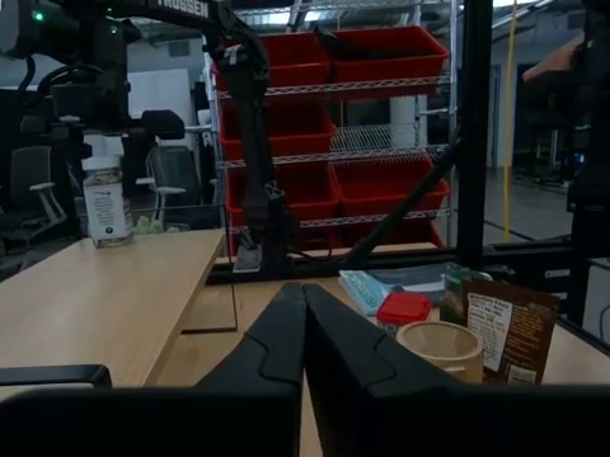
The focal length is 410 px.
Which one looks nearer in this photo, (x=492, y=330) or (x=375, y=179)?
(x=492, y=330)

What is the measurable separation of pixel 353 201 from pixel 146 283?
182.4 centimetres

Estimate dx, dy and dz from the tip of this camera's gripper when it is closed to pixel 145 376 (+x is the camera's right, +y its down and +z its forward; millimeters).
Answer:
(-83, 56, 95)

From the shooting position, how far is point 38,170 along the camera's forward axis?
11.201 feet

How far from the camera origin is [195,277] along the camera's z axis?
1.163 feet

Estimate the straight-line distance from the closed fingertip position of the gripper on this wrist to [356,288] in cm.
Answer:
58.0

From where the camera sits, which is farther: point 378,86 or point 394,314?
point 378,86

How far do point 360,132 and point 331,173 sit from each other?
26.6 centimetres

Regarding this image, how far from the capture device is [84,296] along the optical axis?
12.56 inches

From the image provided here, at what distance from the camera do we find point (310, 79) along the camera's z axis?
77.51 inches

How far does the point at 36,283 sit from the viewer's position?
356 mm

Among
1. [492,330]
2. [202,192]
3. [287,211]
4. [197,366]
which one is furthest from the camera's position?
[202,192]

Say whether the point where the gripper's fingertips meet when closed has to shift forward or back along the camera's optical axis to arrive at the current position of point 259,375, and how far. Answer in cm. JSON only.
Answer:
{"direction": "back", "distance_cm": 5.0}

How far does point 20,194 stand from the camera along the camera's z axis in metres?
3.361

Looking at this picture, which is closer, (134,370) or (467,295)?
(134,370)

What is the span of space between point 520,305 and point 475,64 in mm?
472

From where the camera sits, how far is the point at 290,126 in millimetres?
2181

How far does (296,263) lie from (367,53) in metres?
1.474

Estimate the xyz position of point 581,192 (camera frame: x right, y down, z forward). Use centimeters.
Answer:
(47.2, -6.2, 74.3)

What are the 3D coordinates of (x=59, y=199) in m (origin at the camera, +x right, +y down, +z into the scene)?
(-2.203, -0.256, 3.500)

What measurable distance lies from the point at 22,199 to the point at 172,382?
3.752 meters

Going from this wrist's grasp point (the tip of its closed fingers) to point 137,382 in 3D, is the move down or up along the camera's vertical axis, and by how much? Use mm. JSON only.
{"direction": "down", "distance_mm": 57}

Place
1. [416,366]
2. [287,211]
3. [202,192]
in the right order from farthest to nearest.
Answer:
[202,192] > [287,211] > [416,366]

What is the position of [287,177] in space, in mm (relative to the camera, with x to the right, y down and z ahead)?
(-94, -269, 2165)

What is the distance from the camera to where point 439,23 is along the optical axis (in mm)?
3270

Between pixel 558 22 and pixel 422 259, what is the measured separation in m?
4.967

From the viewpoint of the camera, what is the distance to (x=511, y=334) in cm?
36.5
